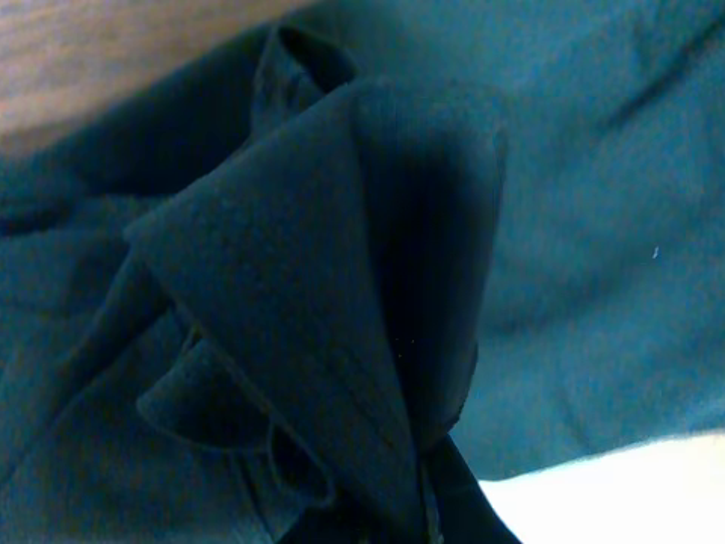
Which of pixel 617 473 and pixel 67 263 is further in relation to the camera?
pixel 617 473

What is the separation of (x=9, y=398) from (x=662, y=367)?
22.1cm

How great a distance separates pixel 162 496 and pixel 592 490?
0.156m

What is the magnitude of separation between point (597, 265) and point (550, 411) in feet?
0.184

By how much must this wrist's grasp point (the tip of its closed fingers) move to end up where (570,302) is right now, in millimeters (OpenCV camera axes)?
(69, -22, 78)

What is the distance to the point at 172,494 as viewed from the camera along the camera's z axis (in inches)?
6.45

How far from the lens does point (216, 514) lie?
0.165 metres

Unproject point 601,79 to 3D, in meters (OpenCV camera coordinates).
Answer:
(0.085, -0.068, 0.167)

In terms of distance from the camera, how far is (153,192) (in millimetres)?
158

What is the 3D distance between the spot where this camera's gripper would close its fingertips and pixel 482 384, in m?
0.084

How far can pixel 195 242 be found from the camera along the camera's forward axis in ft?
0.281

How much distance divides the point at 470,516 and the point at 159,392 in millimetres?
118

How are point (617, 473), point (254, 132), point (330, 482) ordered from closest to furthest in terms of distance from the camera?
1. point (330, 482)
2. point (254, 132)
3. point (617, 473)

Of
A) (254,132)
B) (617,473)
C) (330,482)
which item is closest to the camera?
(330,482)

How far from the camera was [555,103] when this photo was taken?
167 mm

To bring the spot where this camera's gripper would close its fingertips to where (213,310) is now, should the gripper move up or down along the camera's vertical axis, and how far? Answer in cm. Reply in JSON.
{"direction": "up", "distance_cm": 2.7}

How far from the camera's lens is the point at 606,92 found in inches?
6.59

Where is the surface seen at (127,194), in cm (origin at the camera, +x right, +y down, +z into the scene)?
(-7.3, -2.4, 15.9)

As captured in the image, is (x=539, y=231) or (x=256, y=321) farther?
(x=539, y=231)

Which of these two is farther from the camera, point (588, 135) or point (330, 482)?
point (588, 135)

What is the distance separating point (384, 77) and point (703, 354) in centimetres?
15.0

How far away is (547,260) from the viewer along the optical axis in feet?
0.563

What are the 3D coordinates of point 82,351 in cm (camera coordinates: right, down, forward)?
(-8.8, 2.5, 16.2)

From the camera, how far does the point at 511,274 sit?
171mm

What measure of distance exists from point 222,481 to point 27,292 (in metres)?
0.086

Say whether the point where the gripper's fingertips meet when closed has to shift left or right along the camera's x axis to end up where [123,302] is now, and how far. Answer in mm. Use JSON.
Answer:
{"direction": "left", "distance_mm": 81}

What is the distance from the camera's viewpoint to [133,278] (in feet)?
0.516
